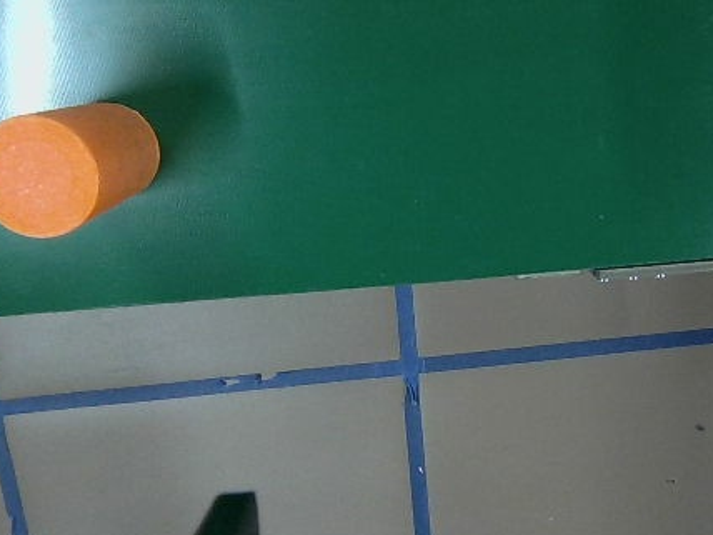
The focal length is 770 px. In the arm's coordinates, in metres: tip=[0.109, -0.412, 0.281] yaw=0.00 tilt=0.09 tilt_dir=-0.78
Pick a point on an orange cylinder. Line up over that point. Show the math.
Orange cylinder: at (52, 169)
Going straight down, the gripper lands at: (432, 277)
Error right in the picture ≈ -0.139 m
Error up in the picture ≈ 0.063 m
Picture right, in the arm's axes = (cos(yaw), sin(yaw)) = (cos(0.00), sin(0.00)) = (1.000, 0.000)
Picture up, in the arm's axes = (-sin(yaw), cos(yaw)) = (0.000, 1.000)
Move = error right × picture right + error up × picture up = -0.139 × (1.000, 0.000) + 0.063 × (0.000, 1.000) = (-0.139, 0.063) m
Target = tip + move = (0.109, -0.412) + (-0.139, 0.063) = (-0.030, -0.349) m
Length of the move = √((-0.139)² + 0.063²) = 0.153 m
Already lined up (within 0.02 m)? 0.153 ≥ 0.02, so no
